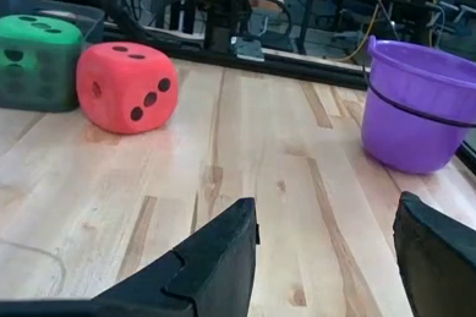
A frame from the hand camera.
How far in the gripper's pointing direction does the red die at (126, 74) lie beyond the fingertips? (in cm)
About 30.6cm, forward only.
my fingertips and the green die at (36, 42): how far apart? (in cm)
That's about 41.7cm.
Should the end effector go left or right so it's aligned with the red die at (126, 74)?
Left, judging by the image.
